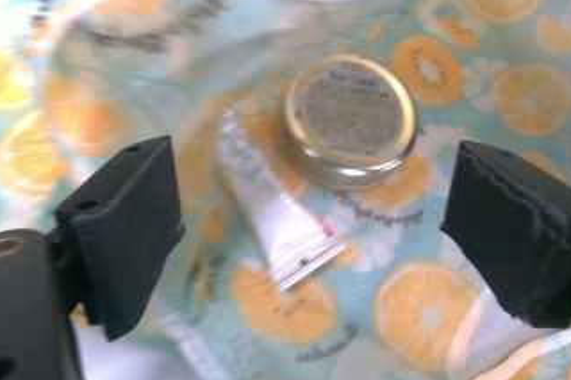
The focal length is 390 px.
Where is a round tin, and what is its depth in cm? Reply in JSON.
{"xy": [348, 118], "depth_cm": 18.5}
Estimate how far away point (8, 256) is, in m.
0.07
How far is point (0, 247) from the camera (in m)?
0.07
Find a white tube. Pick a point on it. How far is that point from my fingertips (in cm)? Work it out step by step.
Where the fingertips would meet: at (304, 183), depth ≈ 10.8 cm
White tube: at (279, 213), depth ≈ 17.1 cm
Ahead = object depth - fingertip depth = 17.1 - 10.8 = 6.3 cm
Right of the fingertips ≈ -0.8 cm
Down from the fingertips ≈ 1.0 cm
Total distance = sqrt(ahead^2 + right^2 + down^2) = sqrt(6.3^2 + (-0.8)^2 + 1.0^2) = 6.4 cm
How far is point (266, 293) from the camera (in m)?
0.16
